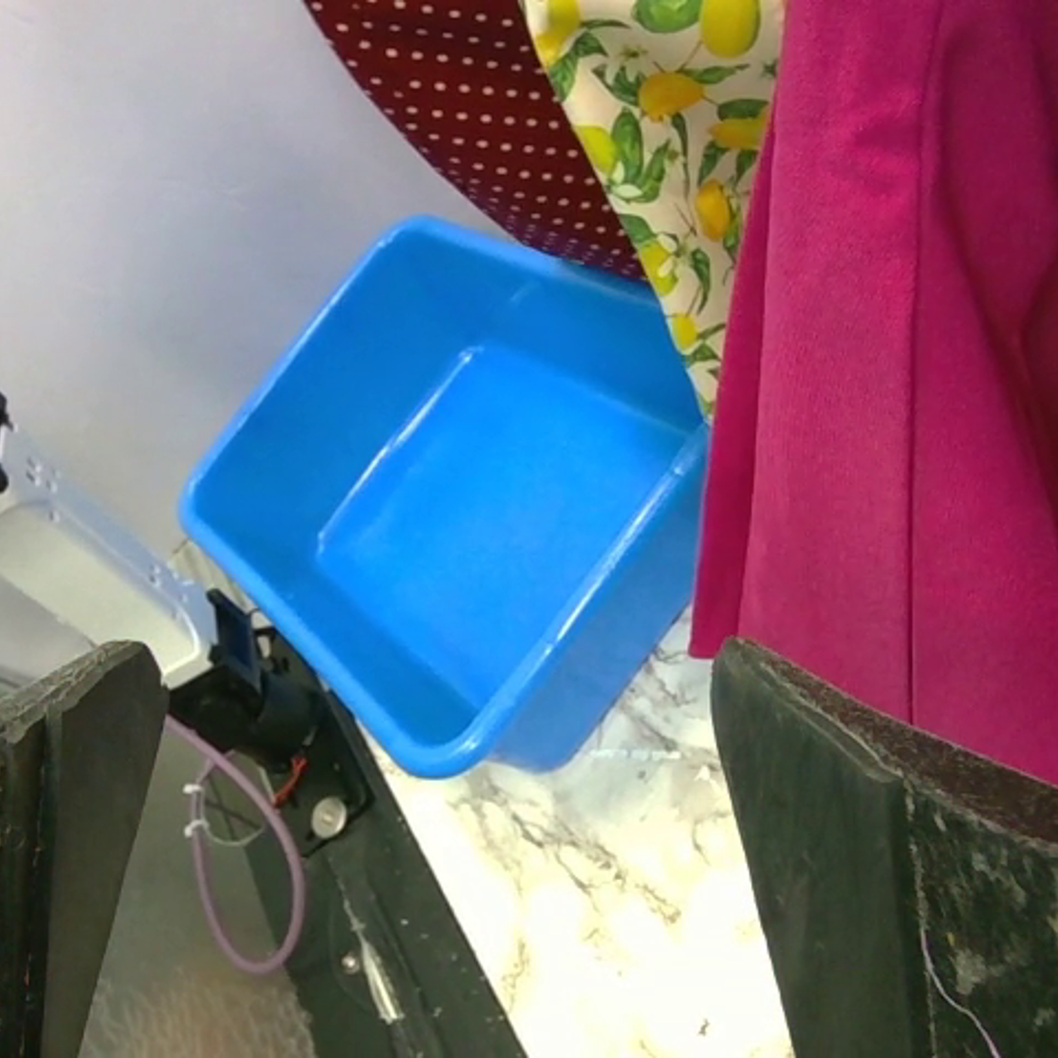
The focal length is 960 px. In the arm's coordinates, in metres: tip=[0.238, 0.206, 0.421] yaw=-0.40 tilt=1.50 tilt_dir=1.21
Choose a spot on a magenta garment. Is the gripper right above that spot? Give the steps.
Magenta garment: pixel (1041, 287)
Spot straight below the gripper: (928, 1017)
Gap right in the picture ≈ 0.111 m
Gap up in the picture ≈ 0.104 m
Picture right, in the arm's axes = (cos(yaw), sin(yaw)) = (cos(-0.40), sin(-0.40)) = (0.921, -0.389)
Picture up, in the arm's axes = (-sin(yaw), cos(yaw)) = (0.389, 0.921)
Move = gap right × picture right + gap up × picture up = 0.111 × (0.921, -0.389) + 0.104 × (0.389, 0.921) = (0.143, 0.053) m
Goal = tip + move = (0.238, 0.206) + (0.143, 0.053) = (0.381, 0.259) m
Length of the move = √(0.143² + 0.053²) = 0.153 m
Lined up (within 0.02 m)? 0.153 ≥ 0.02, so no
